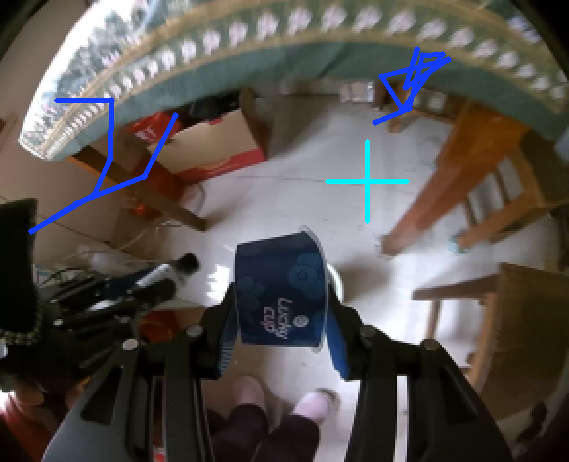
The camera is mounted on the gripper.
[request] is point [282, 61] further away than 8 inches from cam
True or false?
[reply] false
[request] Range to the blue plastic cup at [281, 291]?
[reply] 3.9 inches
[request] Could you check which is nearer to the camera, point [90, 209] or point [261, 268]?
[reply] point [261, 268]
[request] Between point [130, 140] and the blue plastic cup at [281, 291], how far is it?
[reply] 46.1 inches
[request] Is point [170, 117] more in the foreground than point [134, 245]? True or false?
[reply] true
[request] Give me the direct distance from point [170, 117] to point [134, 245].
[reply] 25.5 inches
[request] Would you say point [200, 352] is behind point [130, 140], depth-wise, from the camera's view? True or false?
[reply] false
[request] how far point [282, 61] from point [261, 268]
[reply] 4.5 inches
